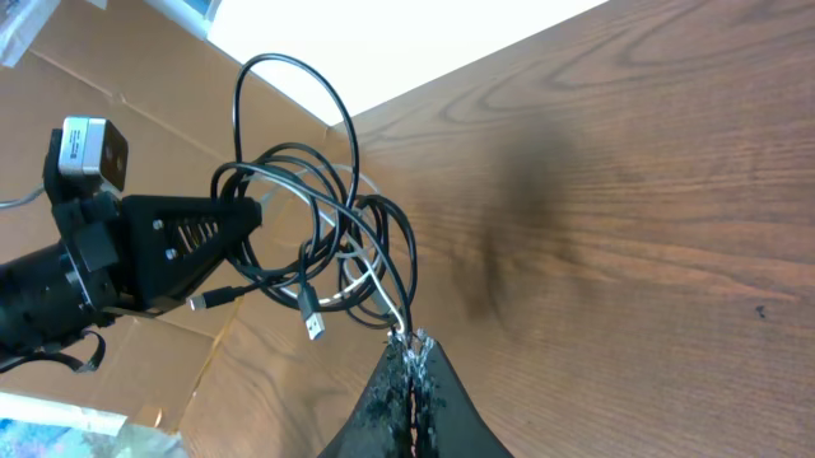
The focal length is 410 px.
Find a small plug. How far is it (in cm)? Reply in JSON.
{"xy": [307, 297], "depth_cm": 26.4}
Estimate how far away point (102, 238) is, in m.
0.228
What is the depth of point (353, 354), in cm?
53.8
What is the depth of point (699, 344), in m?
0.258
